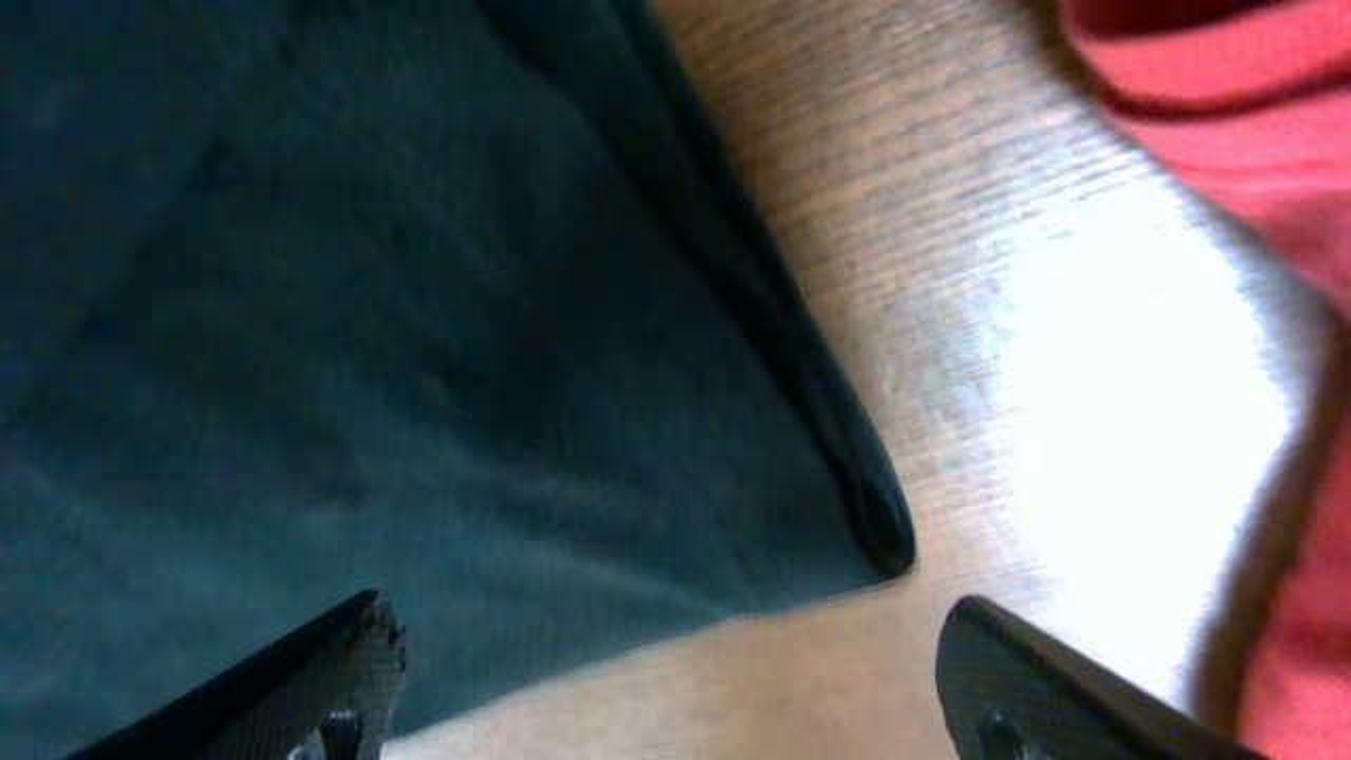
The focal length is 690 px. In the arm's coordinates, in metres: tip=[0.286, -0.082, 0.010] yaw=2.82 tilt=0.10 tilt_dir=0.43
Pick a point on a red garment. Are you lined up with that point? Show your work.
Red garment: at (1227, 70)
Spot straight below the gripper: (678, 528)
Gap right in the image ≈ 0.048 m
Gap up in the image ≈ 0.072 m
Image right, in the arm's axes = (cos(yaw), sin(yaw)) = (cos(2.82), sin(2.82)) = (-0.949, 0.316)
Image up, in the arm's axes = (-sin(yaw), cos(yaw)) = (-0.316, -0.949)
Move = gap right × image right + gap up × image up = 0.048 × (-0.949, 0.316) + 0.072 × (-0.316, -0.949) = (-0.068, -0.053) m
Goal = tip + move = (0.286, -0.082) + (-0.068, -0.053) = (0.218, -0.135) m
Distance to move = √((-0.068)² + (-0.053)²) = 0.086 m
Lined up (within 0.02 m)? 0.086 ≥ 0.02, so no
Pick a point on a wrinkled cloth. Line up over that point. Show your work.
Wrinkled cloth: at (414, 359)
Spot straight below the gripper: (678, 528)
Gap right in the image ≈ -0.040 m
Gap up in the image ≈ 0.029 m
Image right, in the arm's axes = (cos(yaw), sin(yaw)) = (cos(2.82), sin(2.82)) = (-0.949, 0.316)
Image up, in the arm's axes = (-sin(yaw), cos(yaw)) = (-0.316, -0.949)
Move = gap right × image right + gap up × image up = -0.040 × (-0.949, 0.316) + 0.029 × (-0.316, -0.949) = (0.029, -0.040) m
Goal = tip + move = (0.286, -0.082) + (0.029, -0.040) = (0.315, -0.122) m
Distance to move = √(0.029² + (-0.040)²) = 0.049 m
Already lined up (within 0.02 m)? 0.049 ≥ 0.02, so no
